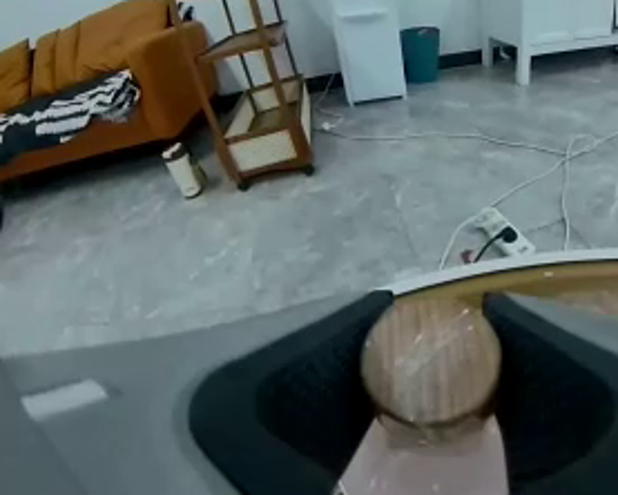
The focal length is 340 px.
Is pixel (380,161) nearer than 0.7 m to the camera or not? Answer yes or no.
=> no
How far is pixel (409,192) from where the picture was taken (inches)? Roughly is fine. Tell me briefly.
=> Along the camera's viewing axis, pixel (409,192) is 38 in out.
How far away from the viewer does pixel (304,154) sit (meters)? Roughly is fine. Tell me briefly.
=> Pixel (304,154) appears at a camera distance of 1.12 m.
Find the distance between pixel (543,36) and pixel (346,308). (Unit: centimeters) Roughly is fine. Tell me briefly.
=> Pixel (543,36) and pixel (346,308) are 173 cm apart.
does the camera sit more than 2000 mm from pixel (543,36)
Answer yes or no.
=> no
